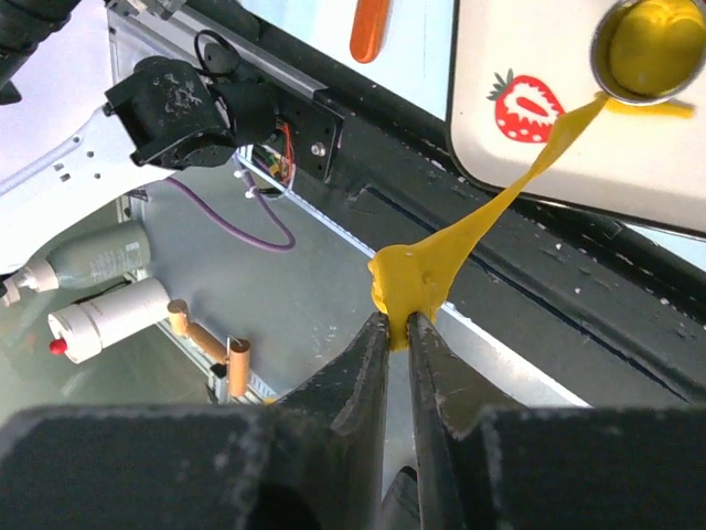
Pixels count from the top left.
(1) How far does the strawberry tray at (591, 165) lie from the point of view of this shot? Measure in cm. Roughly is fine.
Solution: 32
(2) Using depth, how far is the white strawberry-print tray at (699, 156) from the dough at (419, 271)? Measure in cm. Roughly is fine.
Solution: 23
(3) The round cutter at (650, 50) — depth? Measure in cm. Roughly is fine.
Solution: 27
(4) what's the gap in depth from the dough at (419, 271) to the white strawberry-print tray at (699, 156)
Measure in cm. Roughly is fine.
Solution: 12
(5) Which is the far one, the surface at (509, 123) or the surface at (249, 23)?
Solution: surface at (249, 23)
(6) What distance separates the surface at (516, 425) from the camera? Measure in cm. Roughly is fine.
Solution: 3
